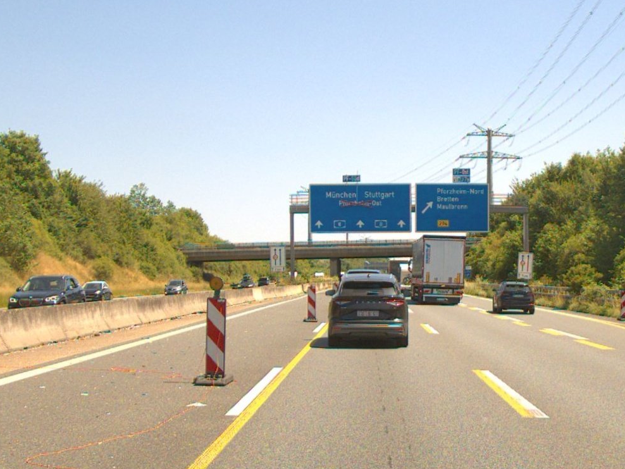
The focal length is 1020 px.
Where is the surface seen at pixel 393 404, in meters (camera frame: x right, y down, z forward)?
(1.00, 1.99, 12.44)

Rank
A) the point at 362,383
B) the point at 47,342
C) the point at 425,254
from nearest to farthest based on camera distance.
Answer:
the point at 362,383 → the point at 47,342 → the point at 425,254

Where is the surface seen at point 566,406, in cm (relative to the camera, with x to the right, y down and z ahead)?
(305, 198, 1204)

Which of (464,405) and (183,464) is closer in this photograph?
(183,464)

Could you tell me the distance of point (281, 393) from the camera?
1349cm

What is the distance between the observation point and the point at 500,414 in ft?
37.9

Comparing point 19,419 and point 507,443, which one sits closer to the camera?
point 507,443

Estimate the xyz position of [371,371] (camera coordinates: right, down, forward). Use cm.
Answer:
(96, 214, 1663)

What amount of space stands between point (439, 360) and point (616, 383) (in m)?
4.55

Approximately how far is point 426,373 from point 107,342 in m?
9.61

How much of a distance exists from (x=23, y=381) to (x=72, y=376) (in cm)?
86

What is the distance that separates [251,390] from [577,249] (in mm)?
65286

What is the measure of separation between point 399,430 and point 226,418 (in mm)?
2018

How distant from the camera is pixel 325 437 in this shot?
9755 millimetres

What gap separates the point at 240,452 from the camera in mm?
8924

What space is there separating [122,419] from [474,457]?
4.26 metres

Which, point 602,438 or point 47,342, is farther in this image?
point 47,342

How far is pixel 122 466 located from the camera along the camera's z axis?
330 inches

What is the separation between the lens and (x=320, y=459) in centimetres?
854

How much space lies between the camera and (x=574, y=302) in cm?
5427

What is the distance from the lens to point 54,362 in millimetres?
18034

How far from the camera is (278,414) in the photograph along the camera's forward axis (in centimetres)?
1145

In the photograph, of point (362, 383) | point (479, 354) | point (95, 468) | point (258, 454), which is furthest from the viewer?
point (479, 354)
